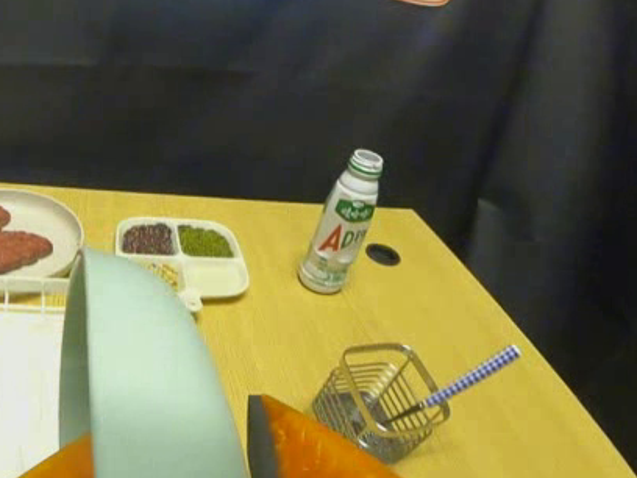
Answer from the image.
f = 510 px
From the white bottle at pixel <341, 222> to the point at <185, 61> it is 413 millimeters.
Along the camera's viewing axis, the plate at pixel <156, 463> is 78 millimeters out.
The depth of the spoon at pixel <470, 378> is 363 millimeters.
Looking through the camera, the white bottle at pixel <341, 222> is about 580 millimeters away.
